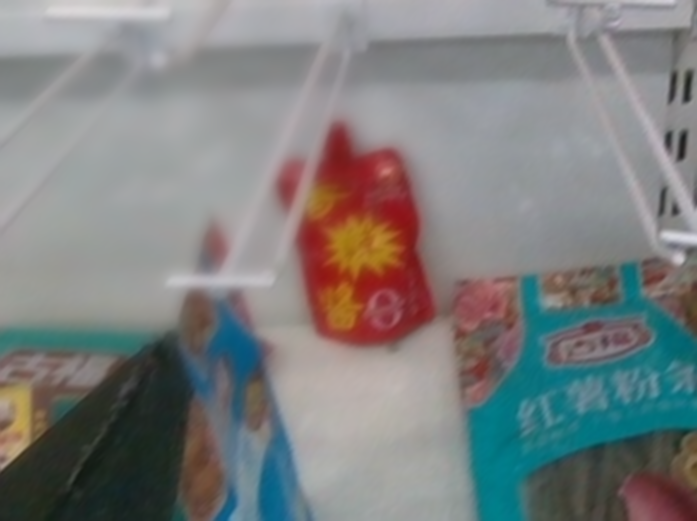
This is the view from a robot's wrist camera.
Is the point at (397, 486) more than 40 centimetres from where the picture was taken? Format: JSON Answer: {"result": true}
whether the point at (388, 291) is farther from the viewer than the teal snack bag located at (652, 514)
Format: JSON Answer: {"result": true}
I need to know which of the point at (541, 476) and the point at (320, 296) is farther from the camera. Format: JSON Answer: {"result": "point at (320, 296)"}
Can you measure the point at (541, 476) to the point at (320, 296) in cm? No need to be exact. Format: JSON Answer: {"result_cm": 23}
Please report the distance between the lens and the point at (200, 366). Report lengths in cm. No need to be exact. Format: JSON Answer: {"result_cm": 45}
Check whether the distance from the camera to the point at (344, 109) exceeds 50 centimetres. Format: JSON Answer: {"result": true}
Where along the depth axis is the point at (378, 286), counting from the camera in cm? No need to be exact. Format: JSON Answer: {"result_cm": 72}
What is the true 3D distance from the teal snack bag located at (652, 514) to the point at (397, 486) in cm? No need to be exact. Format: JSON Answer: {"result_cm": 17}
